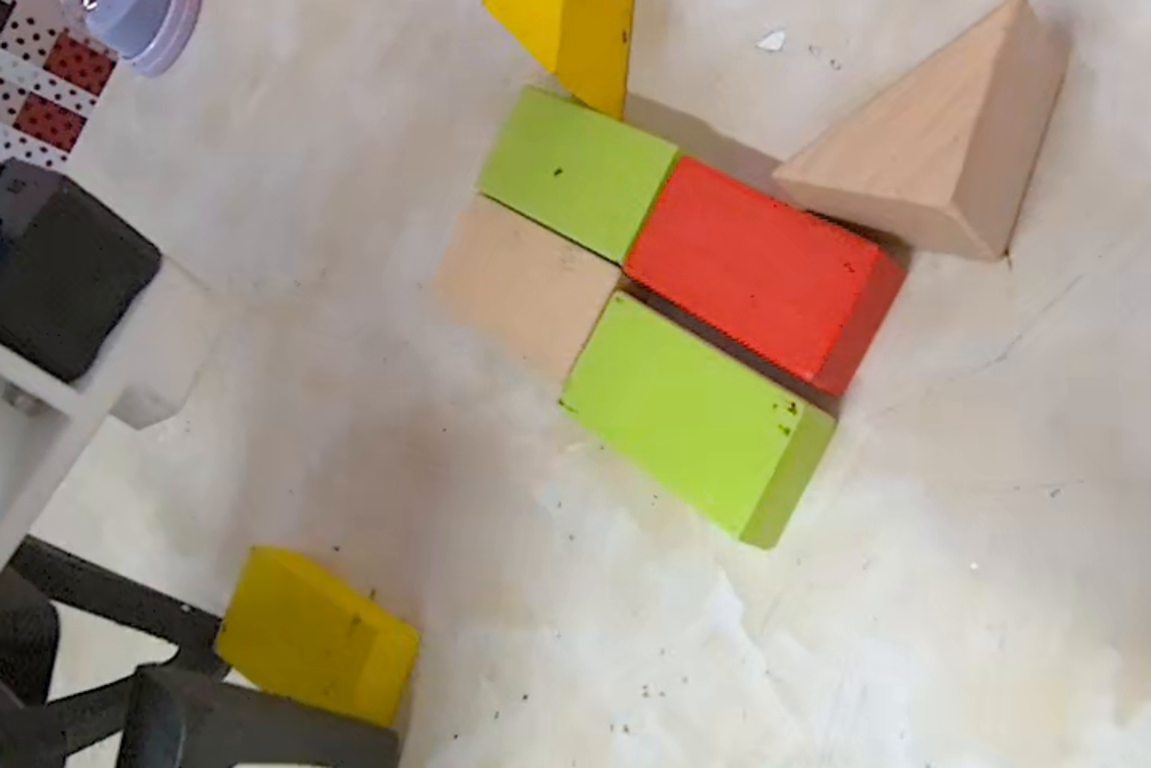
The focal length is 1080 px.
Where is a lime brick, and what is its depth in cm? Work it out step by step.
Position in the image: (672, 399)
Edges: (658, 481), (732, 358)
Size in pixels = sqrt((732 - 658)**2 + (481 - 358)**2) = 144 px
Real size ~ 2.9 cm
Distance from the camera = focal length * real size / size in pixels = 1080 * 2.9 / 144 = 21.8 cm
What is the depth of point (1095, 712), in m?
0.185
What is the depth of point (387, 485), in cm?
29.9
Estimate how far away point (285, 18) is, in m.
0.398
